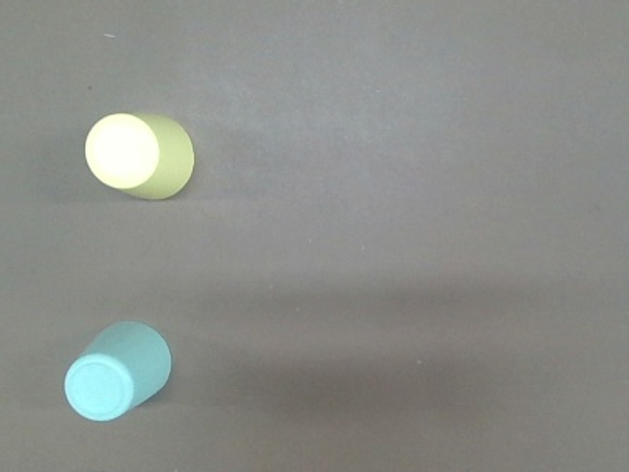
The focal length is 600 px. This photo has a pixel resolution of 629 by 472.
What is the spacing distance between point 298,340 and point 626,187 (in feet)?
1.08

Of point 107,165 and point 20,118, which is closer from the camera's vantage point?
point 107,165

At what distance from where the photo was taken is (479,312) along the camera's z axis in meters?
0.55

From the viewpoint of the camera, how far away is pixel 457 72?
0.54 m

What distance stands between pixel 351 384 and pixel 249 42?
0.32 metres

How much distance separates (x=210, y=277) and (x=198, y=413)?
13.2 cm

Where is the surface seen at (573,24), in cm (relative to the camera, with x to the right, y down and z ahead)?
(22.8, -18.6, 53.0)

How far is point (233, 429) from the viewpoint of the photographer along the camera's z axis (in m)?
0.56

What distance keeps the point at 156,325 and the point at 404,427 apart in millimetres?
253

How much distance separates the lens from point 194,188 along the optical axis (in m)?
0.55

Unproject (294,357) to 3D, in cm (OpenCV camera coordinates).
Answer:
(-1.9, 11.4, 55.7)

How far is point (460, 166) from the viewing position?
0.54m

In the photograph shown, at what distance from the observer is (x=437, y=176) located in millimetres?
542

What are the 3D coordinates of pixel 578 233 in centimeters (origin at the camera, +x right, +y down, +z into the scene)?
(24.1, -0.2, 54.2)

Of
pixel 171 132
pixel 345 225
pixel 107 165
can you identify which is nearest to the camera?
pixel 107 165

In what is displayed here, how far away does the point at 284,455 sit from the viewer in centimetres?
56.4

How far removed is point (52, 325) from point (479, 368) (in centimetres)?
40.1

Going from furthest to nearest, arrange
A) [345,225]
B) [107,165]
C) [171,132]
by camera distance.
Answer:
[345,225]
[171,132]
[107,165]

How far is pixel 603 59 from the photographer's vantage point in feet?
1.74

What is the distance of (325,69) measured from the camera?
537 mm

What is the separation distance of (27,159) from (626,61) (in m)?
0.54

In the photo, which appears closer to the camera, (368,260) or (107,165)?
(107,165)

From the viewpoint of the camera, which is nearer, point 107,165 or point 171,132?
point 107,165
